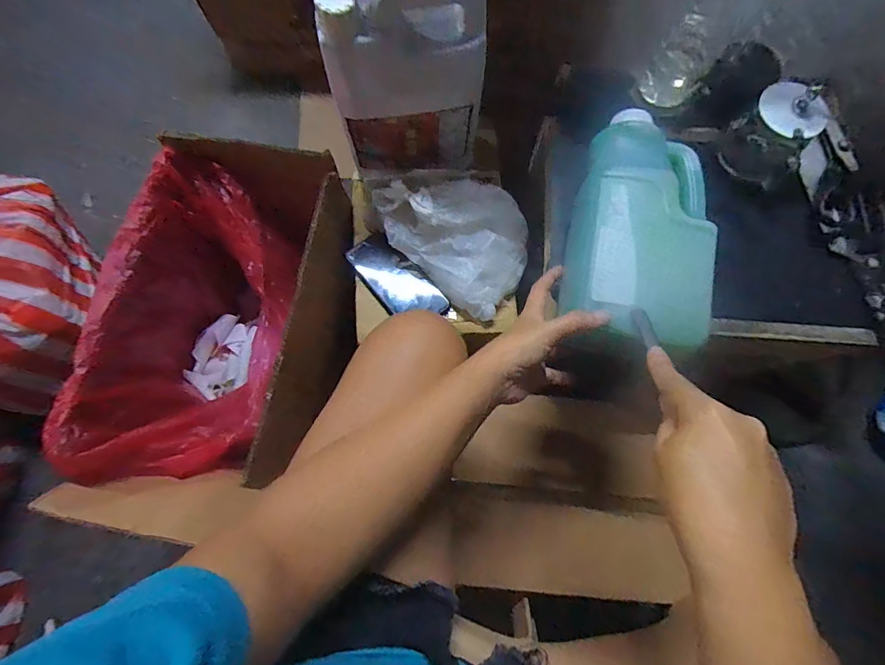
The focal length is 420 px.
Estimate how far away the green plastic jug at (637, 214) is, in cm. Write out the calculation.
Endpoints: (631, 109), (631, 336)
Real size ≈ 22.7 cm
Size in pixels = 336 − 109 = 227 px
Depth = focal length × real size ÷ size in pixels = 420 × 22.7 ÷ 227 = 42.0 cm
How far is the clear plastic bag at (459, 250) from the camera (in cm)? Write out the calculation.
Endpoints: (383, 231), (528, 231)
Real size ≈ 20.2 cm
Size in pixels = 528 − 383 = 145 px
Depth = focal length × real size ÷ size in pixels = 420 × 20.2 ÷ 145 = 58.5 cm
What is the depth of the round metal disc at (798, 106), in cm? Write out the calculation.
Endpoints: (757, 110), (829, 110)
Real size ≈ 7.4 cm
Size in pixels = 829 − 757 = 72 px
Depth = focal length × real size ÷ size in pixels = 420 × 7.4 ÷ 72 = 43.2 cm
